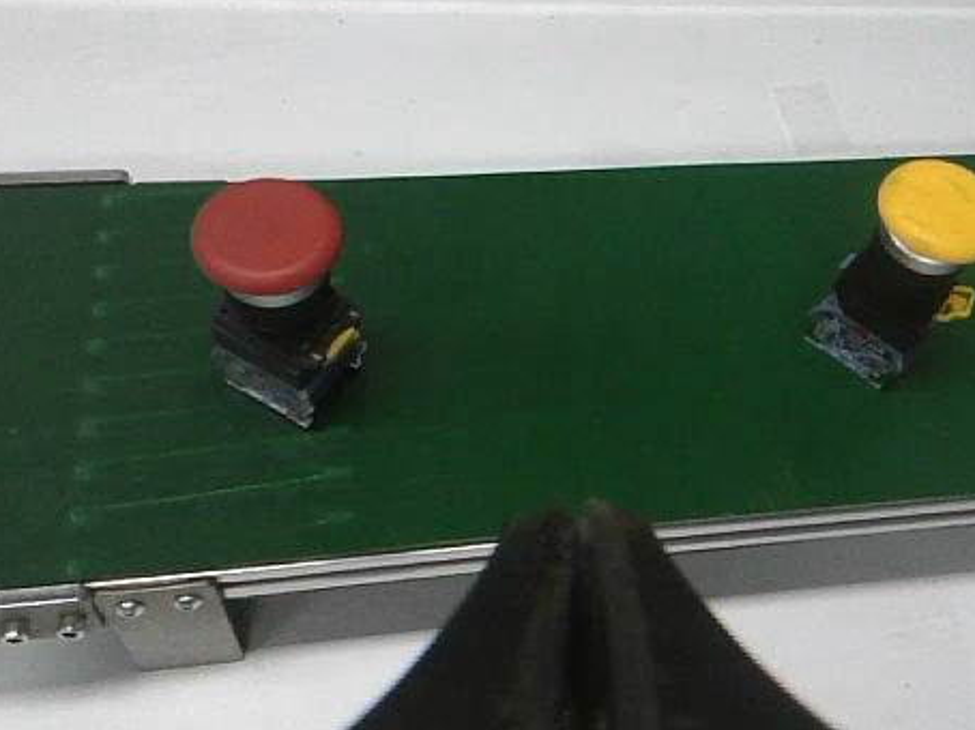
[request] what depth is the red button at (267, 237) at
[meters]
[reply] It's roughly 0.285 m from the lens.
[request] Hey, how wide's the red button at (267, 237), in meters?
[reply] About 0.039 m, judging by the image.
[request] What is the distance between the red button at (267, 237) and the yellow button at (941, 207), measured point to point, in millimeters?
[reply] Straight line: 192 mm.
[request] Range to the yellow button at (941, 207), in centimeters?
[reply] 31.2 cm, roughly.
